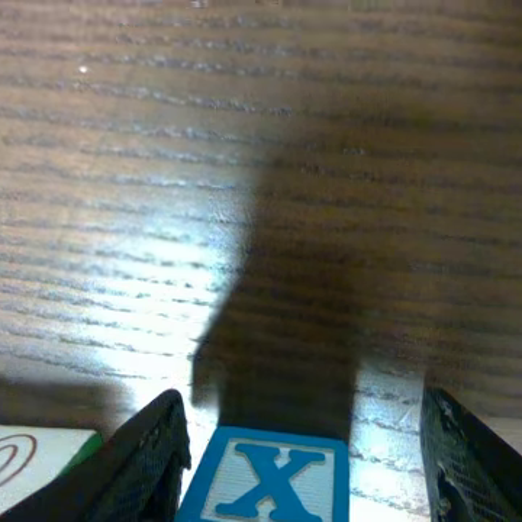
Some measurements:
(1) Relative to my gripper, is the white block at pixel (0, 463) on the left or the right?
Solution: Left.
